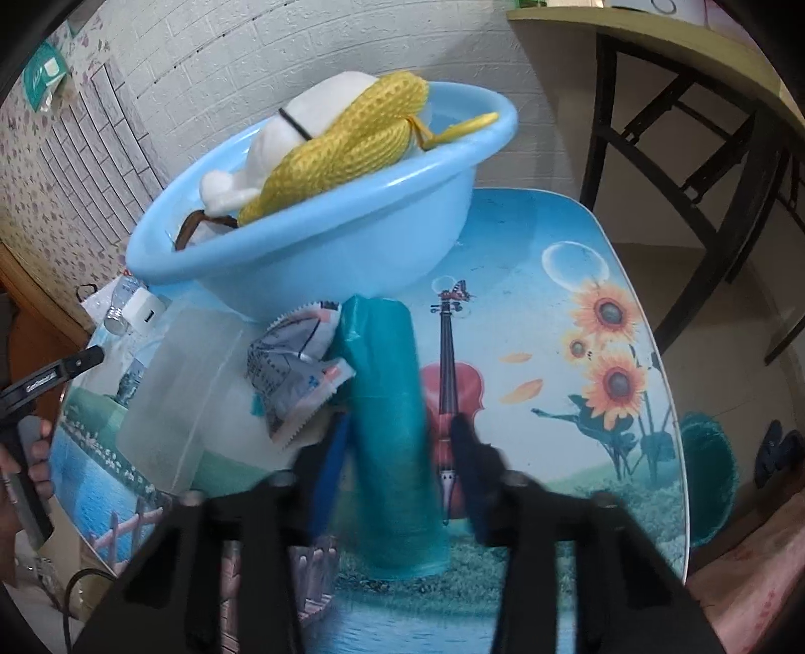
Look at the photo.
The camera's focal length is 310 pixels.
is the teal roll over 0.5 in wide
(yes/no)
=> Yes
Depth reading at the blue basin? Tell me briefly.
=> The blue basin sits about 3.2 in away.
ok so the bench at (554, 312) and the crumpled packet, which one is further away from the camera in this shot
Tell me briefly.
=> the bench
